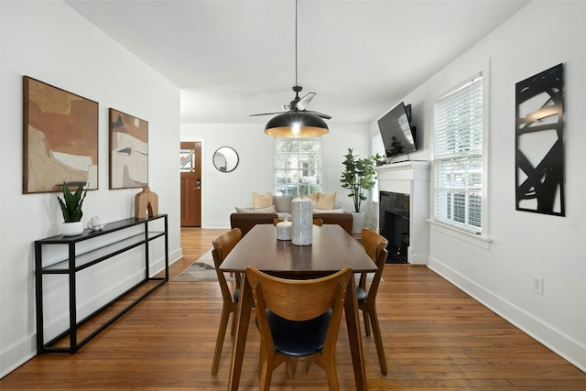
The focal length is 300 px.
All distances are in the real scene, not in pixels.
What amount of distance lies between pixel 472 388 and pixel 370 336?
68cm

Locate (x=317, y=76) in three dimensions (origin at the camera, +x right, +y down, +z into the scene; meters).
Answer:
(0.30, -1.48, 3.79)

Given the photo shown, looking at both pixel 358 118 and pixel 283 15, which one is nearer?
pixel 283 15

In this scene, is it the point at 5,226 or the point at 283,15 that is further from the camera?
the point at 283,15

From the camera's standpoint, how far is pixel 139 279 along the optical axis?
3.27 meters

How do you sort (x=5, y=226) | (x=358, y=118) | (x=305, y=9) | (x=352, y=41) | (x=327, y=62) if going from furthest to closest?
1. (x=358, y=118)
2. (x=327, y=62)
3. (x=352, y=41)
4. (x=305, y=9)
5. (x=5, y=226)

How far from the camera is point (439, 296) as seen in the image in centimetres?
295

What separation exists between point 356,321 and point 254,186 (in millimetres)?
5704

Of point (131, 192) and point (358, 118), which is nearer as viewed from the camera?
point (131, 192)

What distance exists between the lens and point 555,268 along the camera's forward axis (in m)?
2.04

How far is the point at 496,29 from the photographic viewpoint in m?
2.61

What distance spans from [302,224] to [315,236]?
36cm

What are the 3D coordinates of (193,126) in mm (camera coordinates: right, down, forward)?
(-2280, -1576, 6996)

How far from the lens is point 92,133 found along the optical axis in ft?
8.26

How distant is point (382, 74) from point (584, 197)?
100 inches

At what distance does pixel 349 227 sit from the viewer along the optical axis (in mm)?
3883

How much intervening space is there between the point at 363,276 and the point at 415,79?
9.42ft

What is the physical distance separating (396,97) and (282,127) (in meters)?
3.08

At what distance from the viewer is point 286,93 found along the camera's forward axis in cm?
450

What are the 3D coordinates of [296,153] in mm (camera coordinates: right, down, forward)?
(74, -967, 6996)

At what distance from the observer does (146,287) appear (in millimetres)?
3186

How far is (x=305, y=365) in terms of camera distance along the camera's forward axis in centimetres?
179

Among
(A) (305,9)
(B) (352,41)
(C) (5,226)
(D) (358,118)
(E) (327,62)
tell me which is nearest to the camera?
(C) (5,226)
